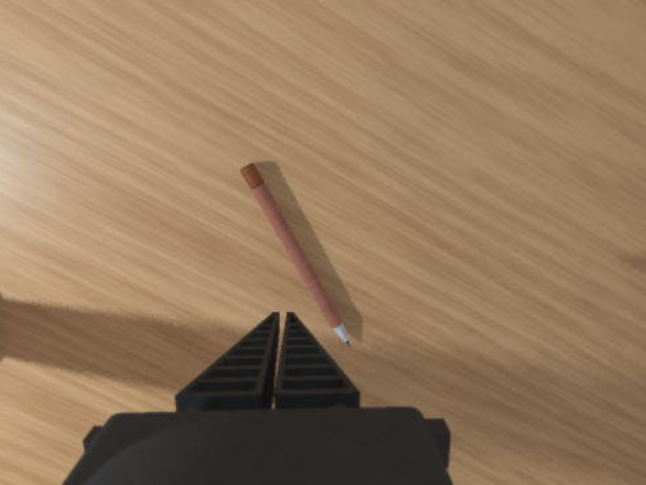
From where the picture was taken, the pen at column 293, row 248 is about 245 mm away.
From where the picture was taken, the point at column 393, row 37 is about 221 mm away.
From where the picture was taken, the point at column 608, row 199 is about 244 mm away.
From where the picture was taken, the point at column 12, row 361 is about 282 mm away.
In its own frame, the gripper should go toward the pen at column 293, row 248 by 2 mm right and 7 mm up.
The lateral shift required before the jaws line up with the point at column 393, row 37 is 59 mm right.
